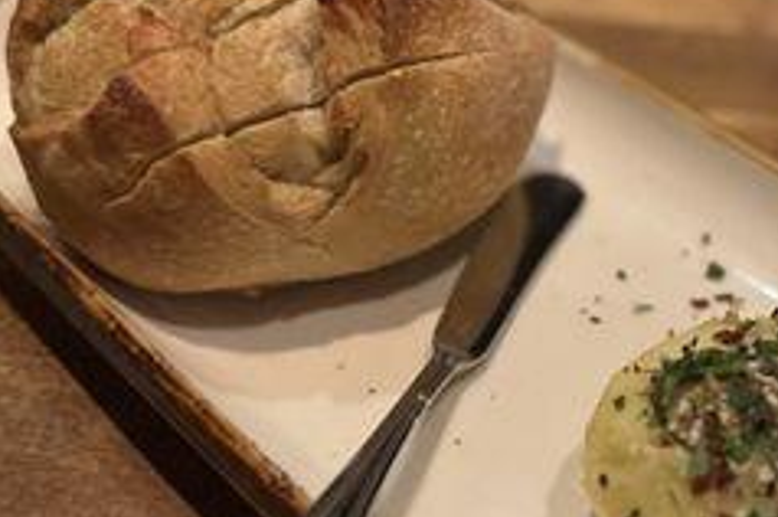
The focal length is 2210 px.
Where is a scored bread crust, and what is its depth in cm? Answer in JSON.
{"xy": [269, 67], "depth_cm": 50.4}
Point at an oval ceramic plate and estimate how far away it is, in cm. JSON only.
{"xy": [514, 453], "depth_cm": 50.3}
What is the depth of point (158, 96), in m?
0.499
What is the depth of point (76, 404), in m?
0.533
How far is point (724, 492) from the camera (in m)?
0.455
